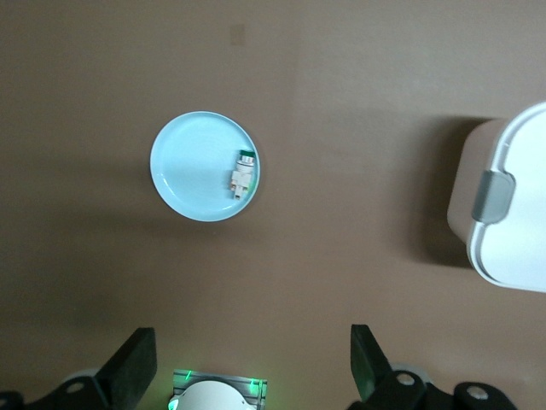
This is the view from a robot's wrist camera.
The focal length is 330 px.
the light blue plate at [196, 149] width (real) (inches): 7
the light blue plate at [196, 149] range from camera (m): 0.56
